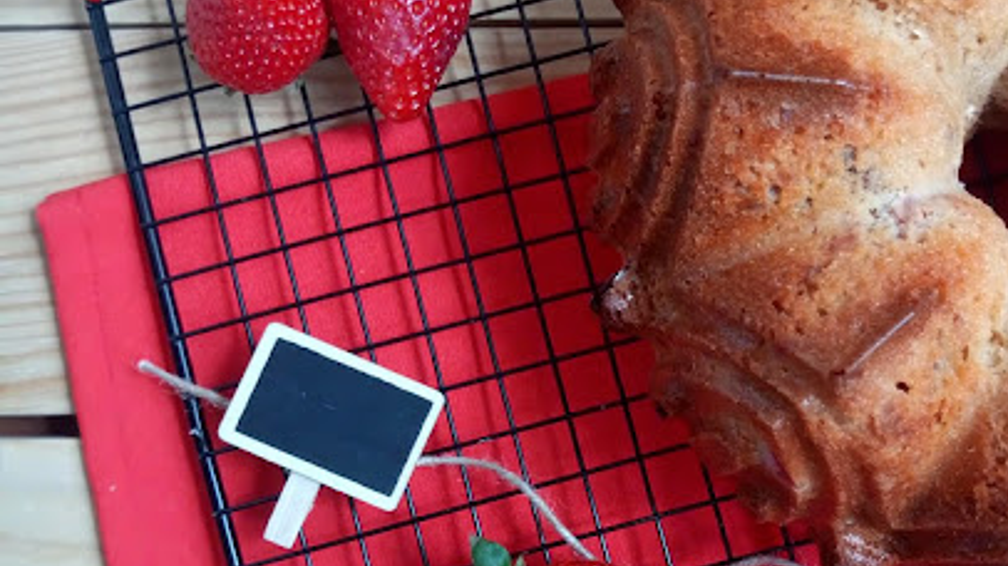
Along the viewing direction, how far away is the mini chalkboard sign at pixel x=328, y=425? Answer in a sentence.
I'd say 0.399 m.
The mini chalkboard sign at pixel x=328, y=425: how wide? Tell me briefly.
Around 0.044 m, I'd say.
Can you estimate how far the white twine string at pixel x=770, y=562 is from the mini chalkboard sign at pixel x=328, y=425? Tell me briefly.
Just about 0.103 m.
